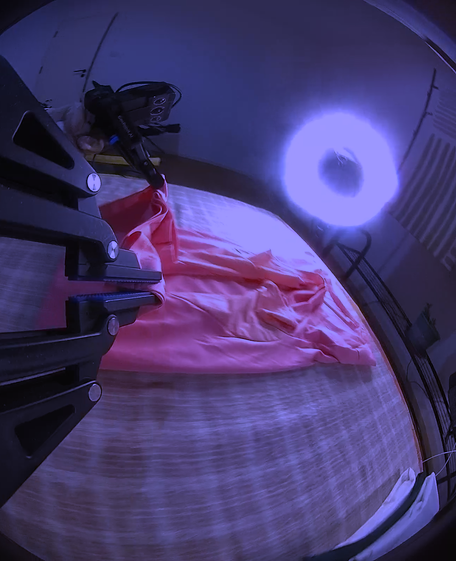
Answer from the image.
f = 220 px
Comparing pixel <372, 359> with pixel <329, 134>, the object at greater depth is pixel <329, 134>.
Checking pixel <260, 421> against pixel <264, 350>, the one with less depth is pixel <260, 421>.
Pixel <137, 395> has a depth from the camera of 13 centimeters.
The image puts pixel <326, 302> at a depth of 31 centimeters.
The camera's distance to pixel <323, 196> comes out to 46 centimeters.
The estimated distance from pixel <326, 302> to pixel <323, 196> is 31 centimeters.
